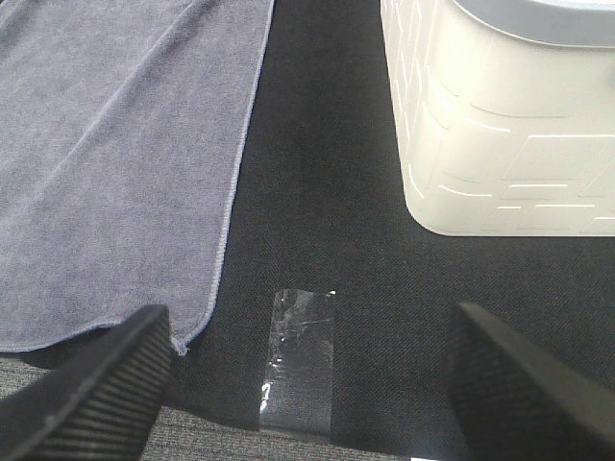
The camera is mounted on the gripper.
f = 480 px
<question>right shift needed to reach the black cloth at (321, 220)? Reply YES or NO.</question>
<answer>YES</answer>
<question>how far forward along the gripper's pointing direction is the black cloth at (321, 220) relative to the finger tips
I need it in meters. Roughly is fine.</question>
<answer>0.25</answer>
